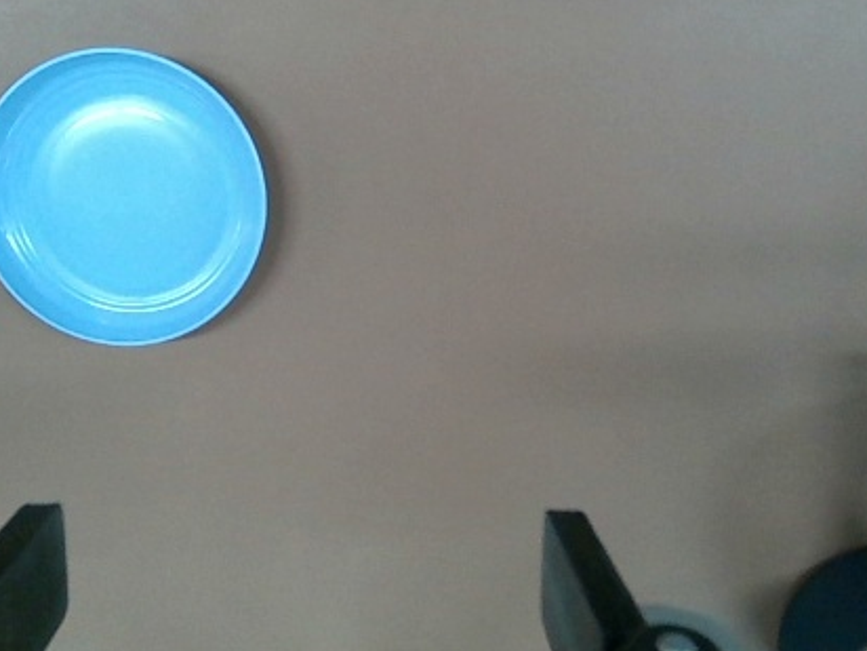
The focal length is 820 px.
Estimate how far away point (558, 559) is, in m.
0.133
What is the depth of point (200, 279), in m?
0.562
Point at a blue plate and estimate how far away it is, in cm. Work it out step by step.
Position in the image: (118, 199)
Endpoints: (118, 49), (118, 344)
Size in the image = 344 - 49 = 295 px
Actual size ≈ 19.9 cm
Depth = focal length · actual size / size in the image = 820 · 19.9 / 295 = 55.3 cm
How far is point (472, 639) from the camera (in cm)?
62.0
